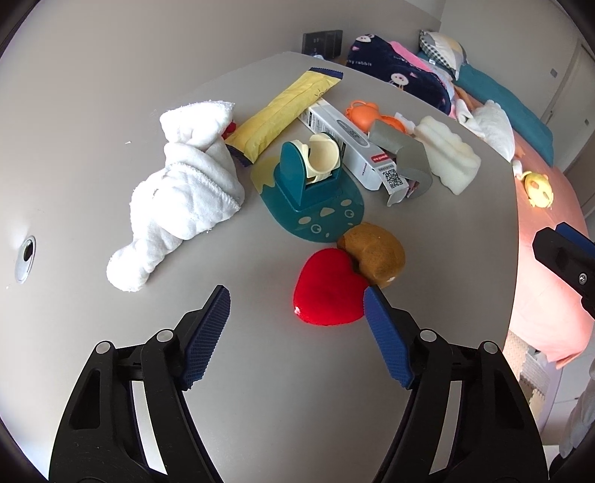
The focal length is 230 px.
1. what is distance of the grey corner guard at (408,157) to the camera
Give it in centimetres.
17.2 cm
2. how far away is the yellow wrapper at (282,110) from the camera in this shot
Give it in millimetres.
192 mm
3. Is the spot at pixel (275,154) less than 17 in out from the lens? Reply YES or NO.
YES
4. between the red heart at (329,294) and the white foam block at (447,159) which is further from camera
the white foam block
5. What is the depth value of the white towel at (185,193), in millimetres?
126 mm
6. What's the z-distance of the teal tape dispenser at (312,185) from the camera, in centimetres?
16.8 cm
